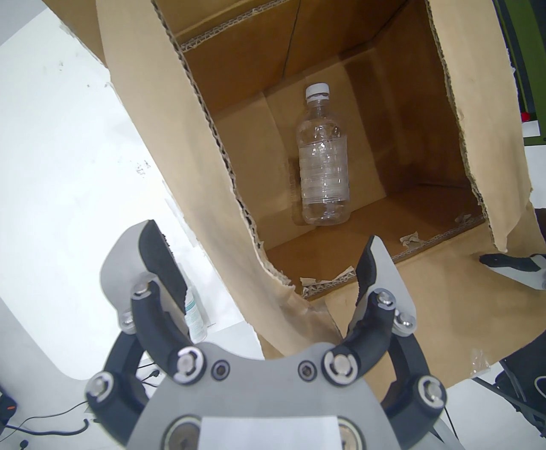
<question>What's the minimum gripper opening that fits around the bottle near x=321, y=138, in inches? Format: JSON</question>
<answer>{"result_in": 2.4}</answer>
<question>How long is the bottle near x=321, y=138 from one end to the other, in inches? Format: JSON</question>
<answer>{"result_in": 7.1}</answer>
